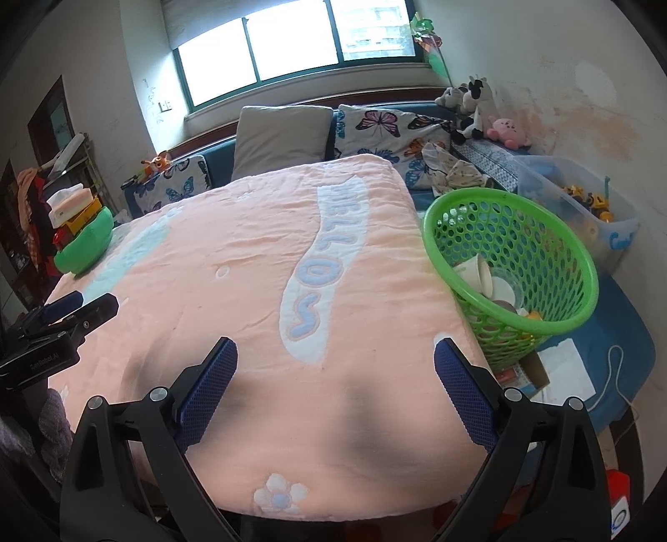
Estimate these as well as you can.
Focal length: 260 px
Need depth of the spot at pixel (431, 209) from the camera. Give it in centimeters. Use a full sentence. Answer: The estimated depth of the spot at pixel (431, 209) from the camera is 32.2 centimeters.
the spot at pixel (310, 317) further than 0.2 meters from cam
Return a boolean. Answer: True
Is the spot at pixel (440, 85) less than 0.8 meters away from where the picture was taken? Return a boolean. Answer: False
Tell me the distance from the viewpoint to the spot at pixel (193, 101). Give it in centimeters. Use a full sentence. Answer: Looking through the camera, the spot at pixel (193, 101) is about 165.6 centimeters away.
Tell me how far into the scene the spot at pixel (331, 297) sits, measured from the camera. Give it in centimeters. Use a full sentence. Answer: Seen from the camera, the spot at pixel (331, 297) lies at a depth of 27.2 centimeters.
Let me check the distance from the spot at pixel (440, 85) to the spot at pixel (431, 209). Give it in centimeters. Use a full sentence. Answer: The real-world distance between the spot at pixel (440, 85) and the spot at pixel (431, 209) is approximately 186.9 centimeters.
